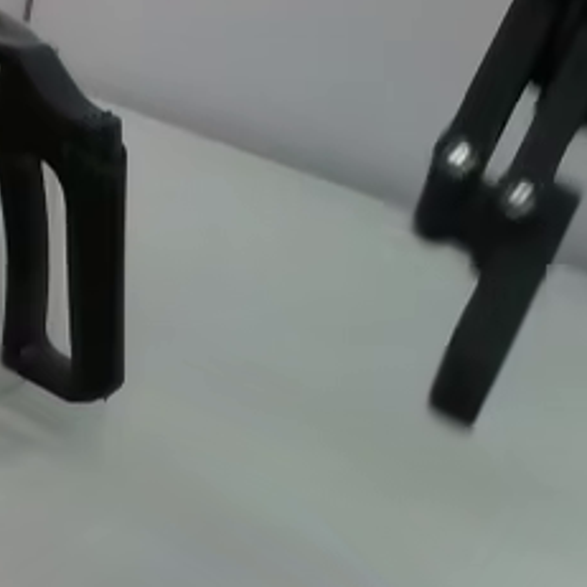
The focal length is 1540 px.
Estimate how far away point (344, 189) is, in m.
0.86
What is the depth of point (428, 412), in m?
0.61
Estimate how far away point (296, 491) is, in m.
0.53
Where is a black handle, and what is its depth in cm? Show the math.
Pixel: (39, 118)
Endpoints: (39, 40), (81, 401)
Apparent size = √((81 − 39)² + (401 − 40)²) = 363 px
True size ≈ 11.0 cm
Distance = focal length × true size ÷ apparent size = 1540 × 11.0 ÷ 363 = 46.7 cm
